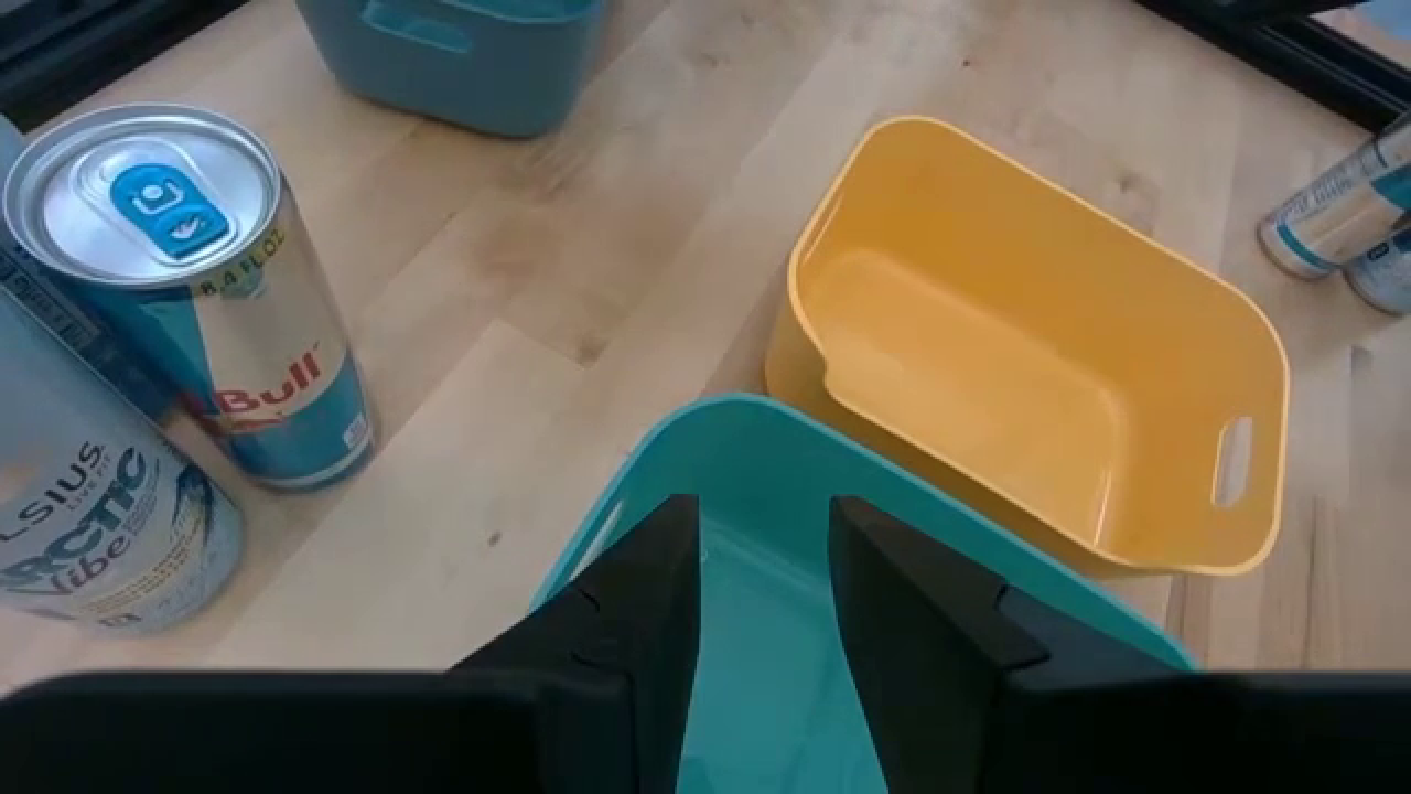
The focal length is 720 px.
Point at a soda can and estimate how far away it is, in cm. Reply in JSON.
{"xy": [148, 199], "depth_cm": 15.7}
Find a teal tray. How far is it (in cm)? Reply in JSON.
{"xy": [737, 451], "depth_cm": 24.6}
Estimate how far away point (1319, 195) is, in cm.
45.2
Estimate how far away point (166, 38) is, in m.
0.330
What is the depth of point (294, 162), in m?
0.321
